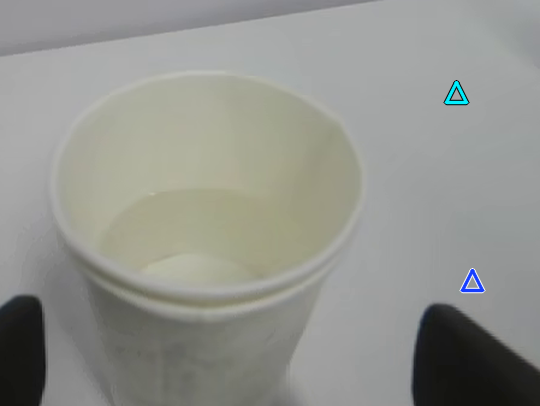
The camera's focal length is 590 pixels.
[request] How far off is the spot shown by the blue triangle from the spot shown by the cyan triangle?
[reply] 139 mm
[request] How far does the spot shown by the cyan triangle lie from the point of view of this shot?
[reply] 332 mm
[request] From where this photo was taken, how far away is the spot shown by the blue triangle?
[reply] 228 mm
